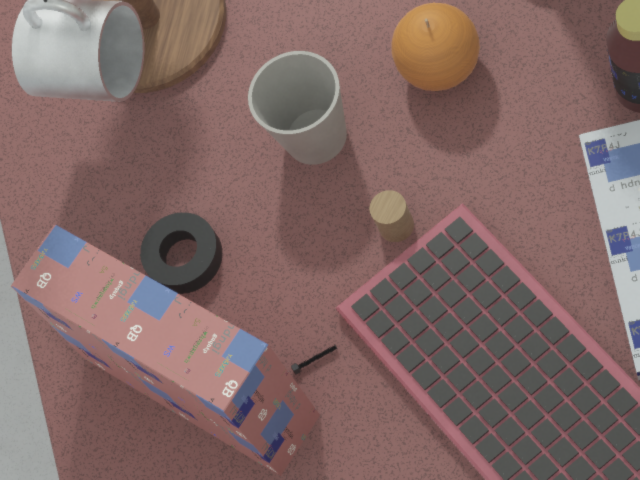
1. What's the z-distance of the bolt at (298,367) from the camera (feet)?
4.5
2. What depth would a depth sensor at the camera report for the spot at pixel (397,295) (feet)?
4.5
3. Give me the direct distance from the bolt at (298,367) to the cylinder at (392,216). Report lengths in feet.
0.5
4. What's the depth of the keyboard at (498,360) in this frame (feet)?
4.4
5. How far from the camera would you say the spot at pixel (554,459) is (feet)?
4.2
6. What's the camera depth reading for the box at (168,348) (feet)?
4.0
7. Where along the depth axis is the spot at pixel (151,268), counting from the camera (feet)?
4.7
